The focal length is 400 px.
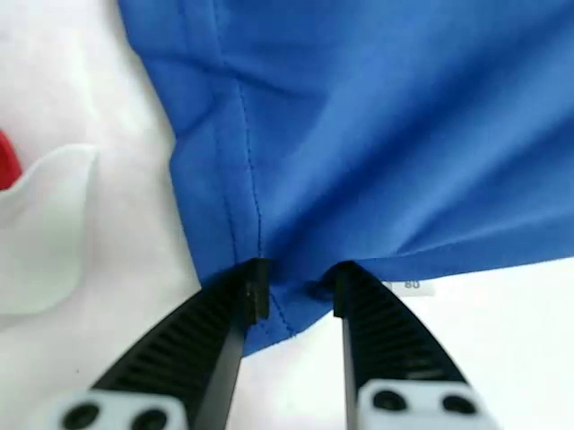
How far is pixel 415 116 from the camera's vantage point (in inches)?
4.51

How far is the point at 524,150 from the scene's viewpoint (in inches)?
4.59

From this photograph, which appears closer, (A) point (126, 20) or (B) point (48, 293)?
(A) point (126, 20)

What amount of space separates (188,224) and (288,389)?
76 millimetres

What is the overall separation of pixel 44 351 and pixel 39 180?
73 mm

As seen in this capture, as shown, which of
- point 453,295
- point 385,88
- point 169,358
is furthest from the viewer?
point 453,295

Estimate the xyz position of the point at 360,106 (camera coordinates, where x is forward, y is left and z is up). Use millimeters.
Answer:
(112, -20, 30)

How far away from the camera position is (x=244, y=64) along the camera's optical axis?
10.4 centimetres

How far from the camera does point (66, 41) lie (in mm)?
98

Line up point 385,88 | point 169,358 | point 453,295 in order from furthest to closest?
point 453,295, point 385,88, point 169,358

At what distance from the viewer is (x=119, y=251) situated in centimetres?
12.4

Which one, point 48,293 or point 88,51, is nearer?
point 88,51

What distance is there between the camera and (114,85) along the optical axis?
103 millimetres

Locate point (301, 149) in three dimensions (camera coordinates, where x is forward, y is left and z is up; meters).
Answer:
(0.113, -0.004, 0.018)

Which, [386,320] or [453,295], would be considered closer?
[386,320]

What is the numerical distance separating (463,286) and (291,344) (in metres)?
0.06

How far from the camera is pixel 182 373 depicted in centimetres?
8.4

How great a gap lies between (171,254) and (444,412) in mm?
86

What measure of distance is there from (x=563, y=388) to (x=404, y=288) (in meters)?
0.08

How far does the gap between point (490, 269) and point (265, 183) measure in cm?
7.8

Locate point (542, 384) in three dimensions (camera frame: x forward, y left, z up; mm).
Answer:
(155, -98, -65)

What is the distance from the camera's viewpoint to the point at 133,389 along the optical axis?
7.8cm

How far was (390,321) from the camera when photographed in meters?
0.10
